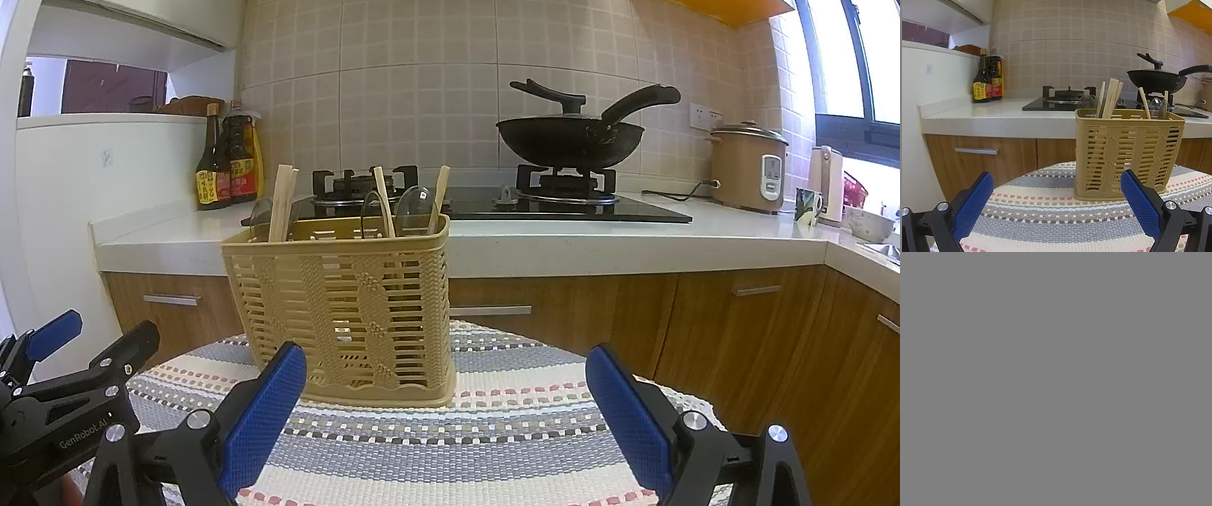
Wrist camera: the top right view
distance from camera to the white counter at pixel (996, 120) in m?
0.367
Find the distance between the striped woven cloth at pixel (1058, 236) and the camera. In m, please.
0.182
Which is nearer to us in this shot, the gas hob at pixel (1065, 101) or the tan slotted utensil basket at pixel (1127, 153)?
tan slotted utensil basket
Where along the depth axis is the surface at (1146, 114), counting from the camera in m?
0.267
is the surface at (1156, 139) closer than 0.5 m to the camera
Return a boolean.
True
